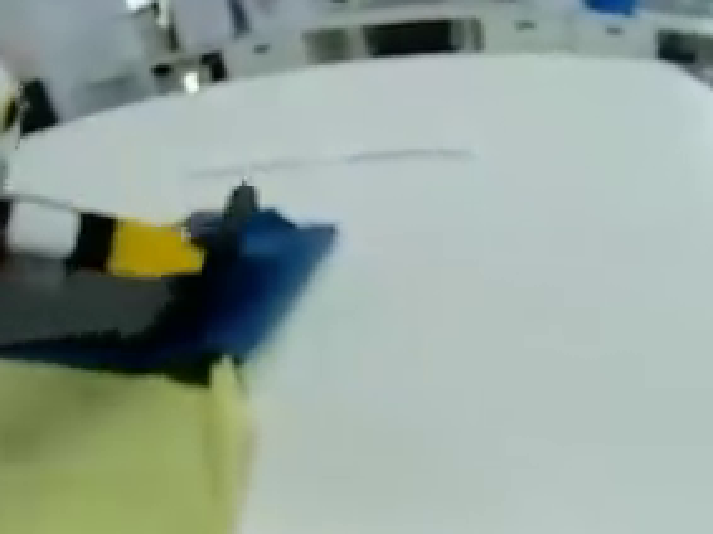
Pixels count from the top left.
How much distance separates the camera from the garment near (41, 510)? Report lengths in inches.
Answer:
About 7.2 in.
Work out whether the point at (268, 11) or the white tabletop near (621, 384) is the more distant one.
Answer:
Farther: the point at (268, 11)
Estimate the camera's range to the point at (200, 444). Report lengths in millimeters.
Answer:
Depth: 211 mm.
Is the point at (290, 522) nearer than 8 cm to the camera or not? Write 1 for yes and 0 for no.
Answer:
0
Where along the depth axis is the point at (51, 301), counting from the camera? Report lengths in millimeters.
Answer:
Depth: 343 mm.
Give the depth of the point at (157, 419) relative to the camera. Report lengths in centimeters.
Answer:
Around 22.8 cm.
